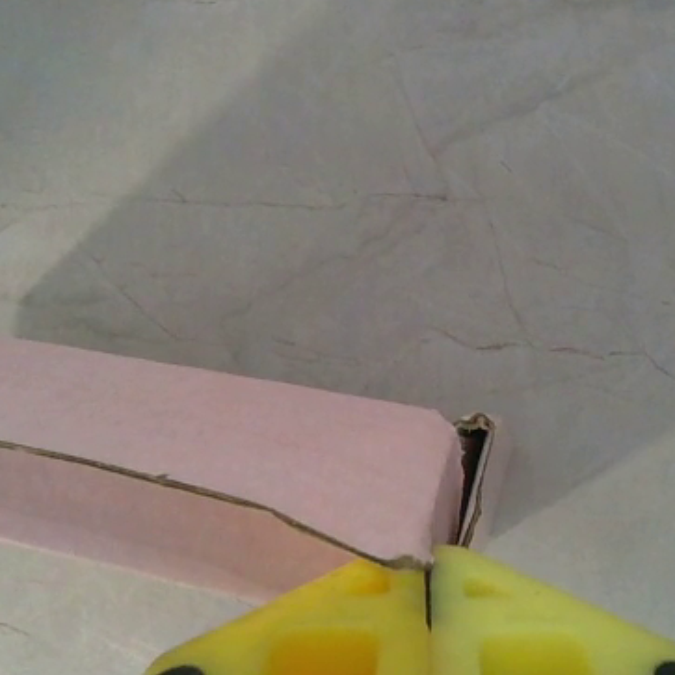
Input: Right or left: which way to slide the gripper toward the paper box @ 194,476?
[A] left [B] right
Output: A
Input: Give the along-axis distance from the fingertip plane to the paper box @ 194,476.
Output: 6 mm
